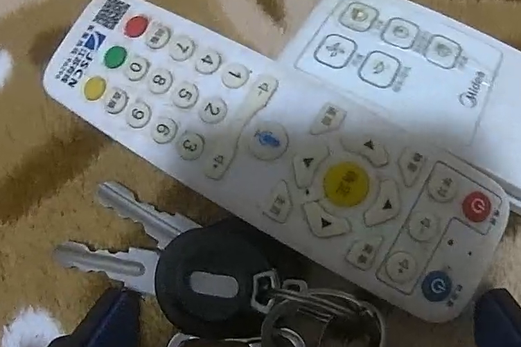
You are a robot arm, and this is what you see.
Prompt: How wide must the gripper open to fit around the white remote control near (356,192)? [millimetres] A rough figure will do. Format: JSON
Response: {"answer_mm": 43}

